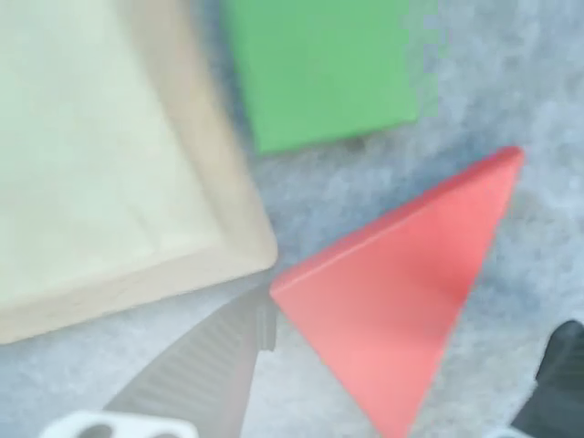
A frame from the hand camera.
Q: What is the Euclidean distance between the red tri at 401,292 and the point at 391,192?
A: Around 0.025 metres.
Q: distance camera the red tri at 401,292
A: Around 0.099 metres.
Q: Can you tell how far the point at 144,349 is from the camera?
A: Around 0.125 metres.
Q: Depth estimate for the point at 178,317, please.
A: Around 0.120 metres.
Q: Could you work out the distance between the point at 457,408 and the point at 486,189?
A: Around 0.078 metres.
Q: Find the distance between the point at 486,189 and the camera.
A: Around 0.088 metres.
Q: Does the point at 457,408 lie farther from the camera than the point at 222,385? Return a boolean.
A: True
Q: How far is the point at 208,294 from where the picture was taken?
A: Around 0.117 metres.
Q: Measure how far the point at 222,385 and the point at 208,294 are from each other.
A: Around 0.035 metres.
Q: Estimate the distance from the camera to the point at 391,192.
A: Around 0.103 metres.
